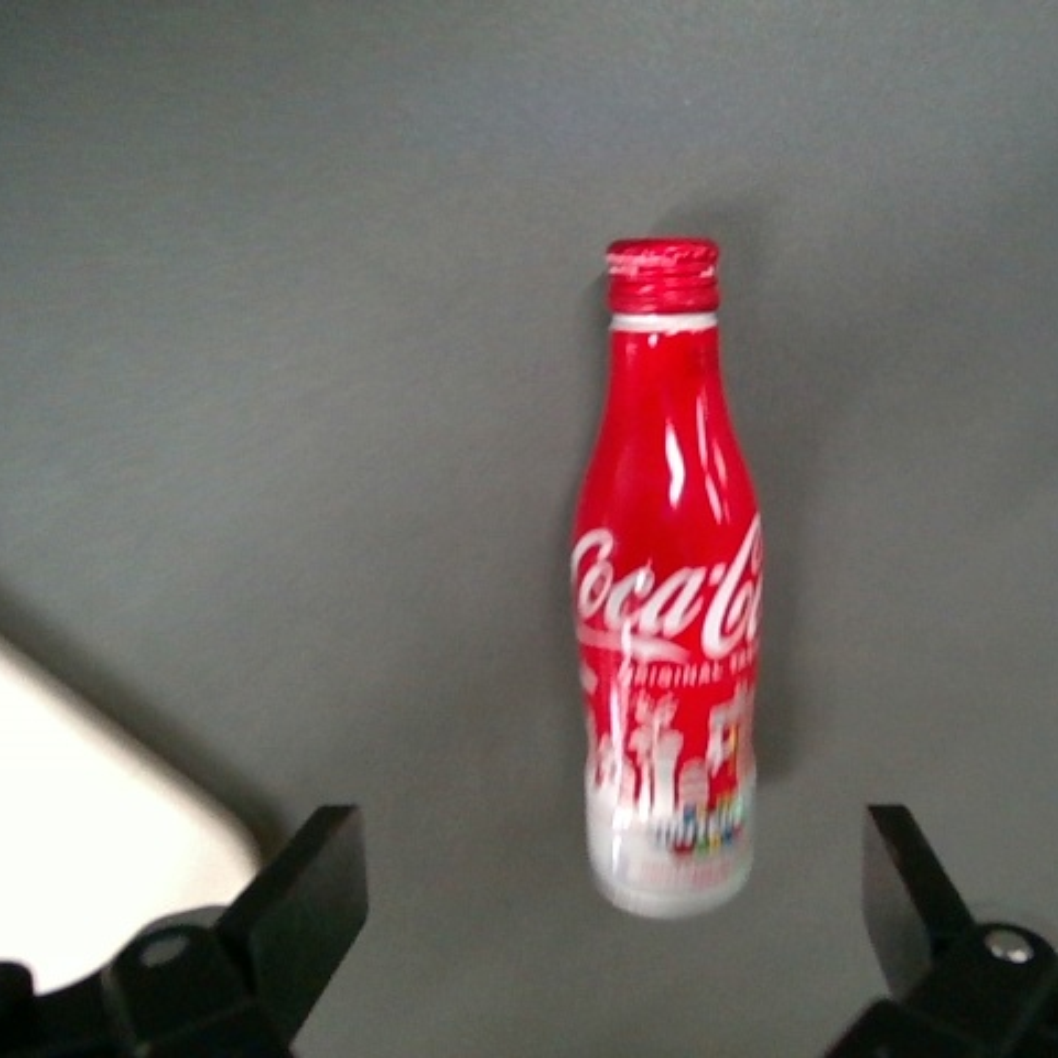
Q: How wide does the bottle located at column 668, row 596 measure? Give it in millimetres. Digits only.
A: 52
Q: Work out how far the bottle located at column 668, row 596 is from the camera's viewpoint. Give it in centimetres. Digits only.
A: 22.1
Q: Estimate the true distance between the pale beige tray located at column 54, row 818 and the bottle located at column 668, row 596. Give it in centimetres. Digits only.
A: 22.0
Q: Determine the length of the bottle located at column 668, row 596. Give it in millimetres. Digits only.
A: 191
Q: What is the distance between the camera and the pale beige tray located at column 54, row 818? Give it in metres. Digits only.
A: 0.274
